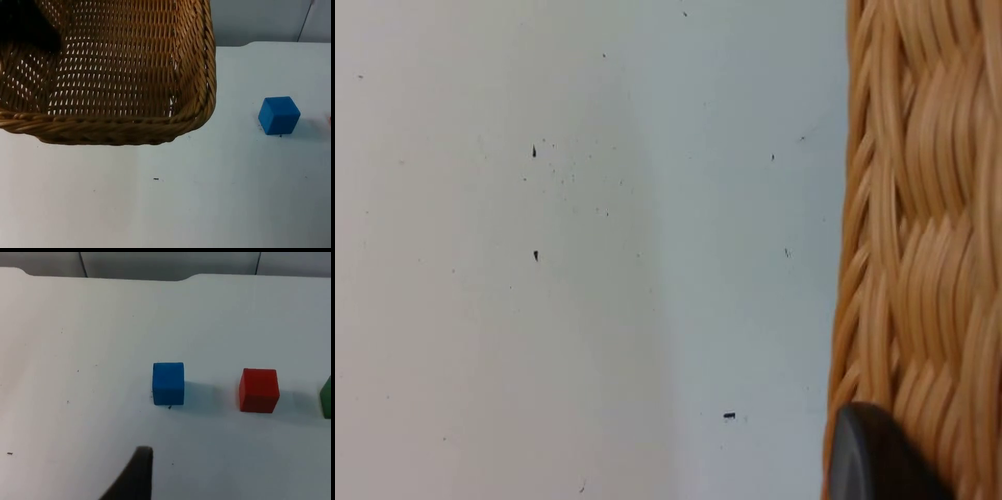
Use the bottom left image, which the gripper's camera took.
<question>The blue cube at <168, 383> and the red cube at <258, 390>: distance, in m?</question>
<answer>0.133</answer>
<question>Tell me how wide the blue cube at <168, 383> is. Give it in m.</question>
<answer>0.048</answer>
<question>What is the length of the blue cube at <168, 383> at its widest or tallest, whichever is longer, in m?</question>
<answer>0.068</answer>
